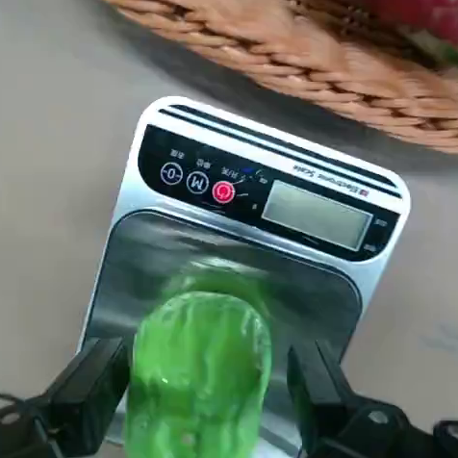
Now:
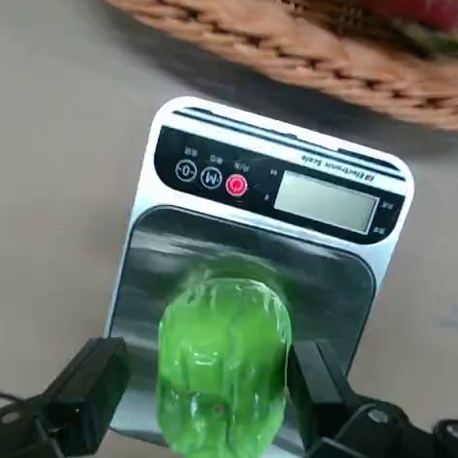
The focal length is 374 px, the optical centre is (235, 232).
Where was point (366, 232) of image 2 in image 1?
[356, 249]
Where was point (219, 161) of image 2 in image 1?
[207, 165]
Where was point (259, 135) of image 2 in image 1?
[249, 140]
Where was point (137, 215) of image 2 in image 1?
[118, 216]
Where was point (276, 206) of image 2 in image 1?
[264, 216]
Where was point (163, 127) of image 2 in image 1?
[148, 126]
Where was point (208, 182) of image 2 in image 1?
[194, 187]
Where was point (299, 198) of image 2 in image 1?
[288, 209]
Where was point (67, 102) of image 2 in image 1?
[52, 92]
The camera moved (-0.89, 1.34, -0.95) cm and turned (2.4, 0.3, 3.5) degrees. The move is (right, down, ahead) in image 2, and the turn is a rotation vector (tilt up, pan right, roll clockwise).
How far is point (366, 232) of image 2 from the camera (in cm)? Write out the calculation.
Same point in image 1: (356, 249)
Lens distortion: small
Without the rotation = (356, 249) rotated by (-2.4, -0.3, -3.5) degrees = (355, 257)
Parallax in y = 257 - 232 = 25 px
Pixels from centre = 257 - 232 = 25 px
Depth = (focal length * move down - pixels from centre * move ahead) / parallax = (374 * 1.34 - 25 * (-0.95)) / 25 = (501.16 - (-23.75)) / 25 = 524.91 / 25 = 21.0 cm
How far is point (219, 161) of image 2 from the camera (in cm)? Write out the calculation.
Same point in image 1: (207, 165)
Lens distortion: small
Without the rotation = (207, 165) rotated by (-2.4, -0.3, -3.5) degrees = (202, 183)
Parallax in y = 183 - 161 = 22 px
Pixels from centre = 183 - 232 = -49 px
Depth = (focal length * move down - pixels from centre * move ahead) / parallax = (374 * 1.34 - (-49) * (-0.95)) / 22 = (501.16 - 46.55) / 22 = 454.61 / 22 = 20.7 cm
